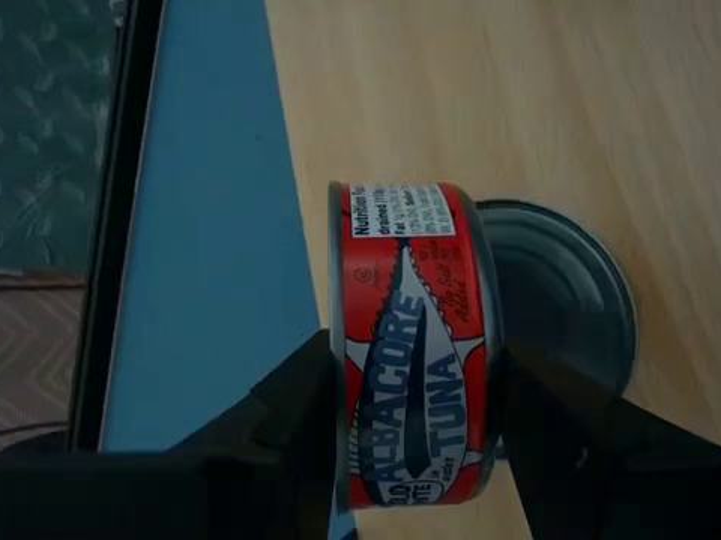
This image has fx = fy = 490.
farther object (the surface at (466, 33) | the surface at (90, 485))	surface at (466, 33)
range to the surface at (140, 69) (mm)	369
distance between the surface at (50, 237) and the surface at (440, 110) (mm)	1732
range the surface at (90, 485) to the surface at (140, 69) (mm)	400
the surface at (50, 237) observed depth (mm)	1590
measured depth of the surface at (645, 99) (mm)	157
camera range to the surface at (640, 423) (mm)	64
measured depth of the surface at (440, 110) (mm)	198
